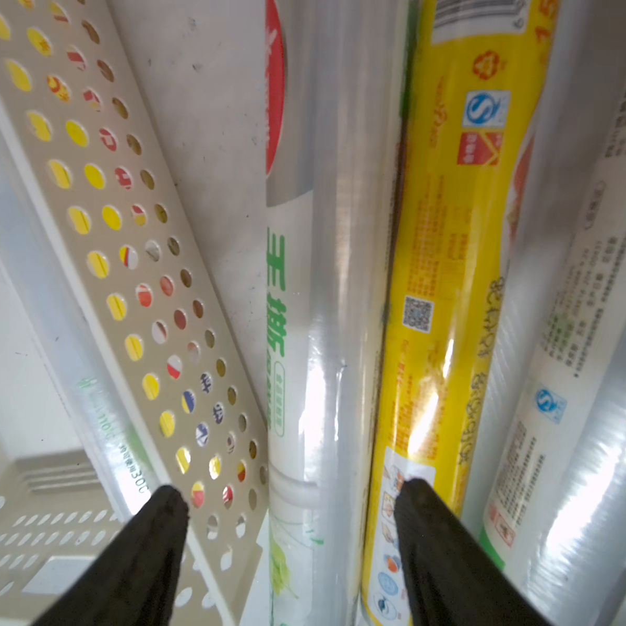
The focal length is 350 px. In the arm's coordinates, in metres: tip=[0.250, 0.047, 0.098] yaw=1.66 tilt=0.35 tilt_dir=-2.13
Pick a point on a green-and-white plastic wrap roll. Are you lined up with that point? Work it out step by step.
Green-and-white plastic wrap roll: at (296, 326)
Spot straight below the gripper: (315, 414)
Offset right in the picture ≈ -0.007 m
Offset up in the picture ≈ 0.035 m
Picture right, in the arm's axes = (cos(yaw), sin(yaw)) = (cos(1.66), sin(1.66)) = (-0.089, 0.996)
Picture up, in the arm's axes = (-sin(yaw), cos(yaw)) = (-0.996, -0.089)
Move = offset right × picture right + offset up × picture up = -0.007 × (-0.089, 0.996) + 0.035 × (-0.996, -0.089) = (-0.034, -0.010) m
New position = tip + move = (0.250, 0.047) + (-0.034, -0.010) = (0.216, 0.037) m
Distance to move = √((-0.034)² + (-0.010)²) = 0.035 m
Lined up (within 0.02 m)? 0.035 ≥ 0.02, so no
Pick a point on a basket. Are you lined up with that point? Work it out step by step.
Basket: at (111, 260)
Spot straight below the gripper: (315, 414)
Offset right in the picture ≈ -0.077 m
Offset up in the picture ≈ 0.056 m
Picture right, in the arm's axes = (cos(yaw), sin(yaw)) = (cos(1.66), sin(1.66)) = (-0.089, 0.996)
Picture up, in the arm's axes = (-sin(yaw), cos(yaw)) = (-0.996, -0.089)
Move = offset right × picture right + offset up × picture up = -0.077 × (-0.089, 0.996) + 0.056 × (-0.996, -0.089) = (-0.049, -0.082) m
New position = tip + move = (0.250, 0.047) + (-0.049, -0.082) = (0.201, -0.035) m
Distance to move = √((-0.049)² + (-0.082)²) = 0.096 m
Lined up (within 0.02 m)? 0.096 ≥ 0.02, so no
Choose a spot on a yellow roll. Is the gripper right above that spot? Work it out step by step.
Yellow roll: at (443, 271)
Spot straight below the gripper: (315, 414)
Offset right in the picture ≈ 0.041 m
Offset up in the picture ≈ 0.055 m
Picture right, in the arm's axes = (cos(yaw), sin(yaw)) = (cos(1.66), sin(1.66)) = (-0.089, 0.996)
Picture up, in the arm's axes = (-sin(yaw), cos(yaw)) = (-0.996, -0.089)
Move = offset right × picture right + offset up × picture up = 0.041 × (-0.089, 0.996) + 0.055 × (-0.996, -0.089) = (-0.058, 0.036) m
New position = tip + move = (0.250, 0.047) + (-0.058, 0.036) = (0.192, 0.083) m
Distance to move = √((-0.058)² + 0.036²) = 0.068 m
Lined up (within 0.02 m)? 0.068 ≥ 0.02, so no
